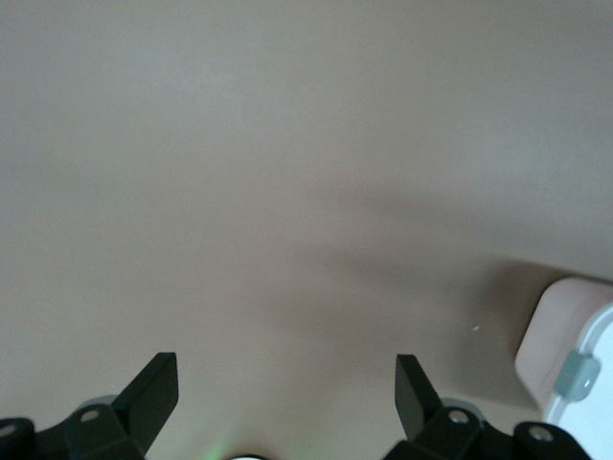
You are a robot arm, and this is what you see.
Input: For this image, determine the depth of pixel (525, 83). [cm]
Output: Maybe 52.1 cm.
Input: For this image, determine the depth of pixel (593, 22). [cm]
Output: Maybe 50.1 cm.
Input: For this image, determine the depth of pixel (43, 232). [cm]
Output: Maybe 59.0 cm.
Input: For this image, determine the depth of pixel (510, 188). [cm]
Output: Maybe 55.8 cm.
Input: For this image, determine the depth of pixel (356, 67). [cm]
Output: Maybe 52.1 cm.
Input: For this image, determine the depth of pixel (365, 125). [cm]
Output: Maybe 54.0 cm.
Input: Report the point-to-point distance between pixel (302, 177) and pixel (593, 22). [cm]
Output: My estimate is 44.8 cm.
